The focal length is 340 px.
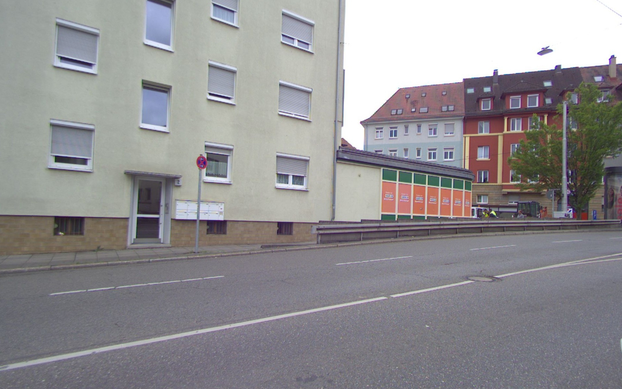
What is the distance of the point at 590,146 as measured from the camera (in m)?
26.4

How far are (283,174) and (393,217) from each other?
205 inches

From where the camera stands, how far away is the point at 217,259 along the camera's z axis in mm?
9503

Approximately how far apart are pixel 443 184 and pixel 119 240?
16830mm

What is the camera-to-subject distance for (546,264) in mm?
8494

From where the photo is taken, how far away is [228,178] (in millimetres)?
13065

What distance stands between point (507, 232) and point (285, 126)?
13423mm

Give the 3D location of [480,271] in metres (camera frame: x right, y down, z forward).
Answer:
(3.75, 1.65, 7.65)

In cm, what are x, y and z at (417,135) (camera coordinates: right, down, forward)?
(1561, -830, 5114)

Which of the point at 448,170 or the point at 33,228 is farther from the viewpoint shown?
the point at 448,170

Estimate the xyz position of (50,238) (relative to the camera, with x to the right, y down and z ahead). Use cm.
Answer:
(-764, 125, 991)

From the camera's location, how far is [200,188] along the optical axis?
12.4 metres

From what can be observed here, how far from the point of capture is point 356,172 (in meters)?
16.6

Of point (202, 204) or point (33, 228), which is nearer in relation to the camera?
point (33, 228)

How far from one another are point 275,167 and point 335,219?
127 inches

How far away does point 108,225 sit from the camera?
10.7 meters

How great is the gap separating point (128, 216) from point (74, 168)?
200 cm

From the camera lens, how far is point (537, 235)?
1665 centimetres

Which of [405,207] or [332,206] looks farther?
[405,207]

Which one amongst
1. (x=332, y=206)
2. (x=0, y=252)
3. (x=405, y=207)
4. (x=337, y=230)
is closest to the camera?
(x=0, y=252)

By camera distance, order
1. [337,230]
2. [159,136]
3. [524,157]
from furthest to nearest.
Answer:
[524,157] > [337,230] > [159,136]

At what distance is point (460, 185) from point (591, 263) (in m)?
12.9

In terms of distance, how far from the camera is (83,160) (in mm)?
10574
